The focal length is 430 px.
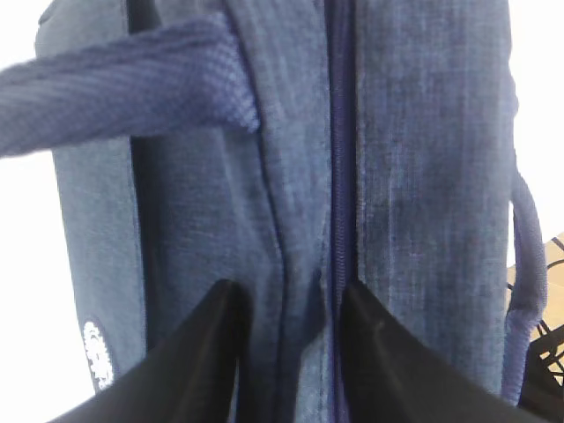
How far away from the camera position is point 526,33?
1.140 feet

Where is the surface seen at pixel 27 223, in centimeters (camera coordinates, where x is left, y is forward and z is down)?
(14.4, 24.8, 1.5)

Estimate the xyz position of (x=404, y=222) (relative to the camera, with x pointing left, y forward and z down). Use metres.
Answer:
(-0.033, 0.115, 0.007)

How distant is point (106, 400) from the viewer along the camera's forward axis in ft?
0.215

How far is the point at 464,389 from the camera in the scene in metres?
0.070

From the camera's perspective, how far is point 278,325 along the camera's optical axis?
0.099 m

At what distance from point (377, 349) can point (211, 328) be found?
0.109 ft

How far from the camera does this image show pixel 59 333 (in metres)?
0.260

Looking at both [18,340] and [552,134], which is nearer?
[18,340]

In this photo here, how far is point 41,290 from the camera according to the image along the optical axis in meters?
0.254

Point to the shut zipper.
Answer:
(339, 176)

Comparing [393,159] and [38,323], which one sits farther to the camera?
[38,323]

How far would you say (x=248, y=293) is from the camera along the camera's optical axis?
0.105 meters

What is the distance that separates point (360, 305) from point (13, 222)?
0.223m

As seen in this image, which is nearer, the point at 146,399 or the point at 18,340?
the point at 146,399

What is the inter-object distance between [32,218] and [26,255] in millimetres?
22

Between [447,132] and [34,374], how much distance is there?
0.880ft

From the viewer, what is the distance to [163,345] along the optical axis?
8.4cm
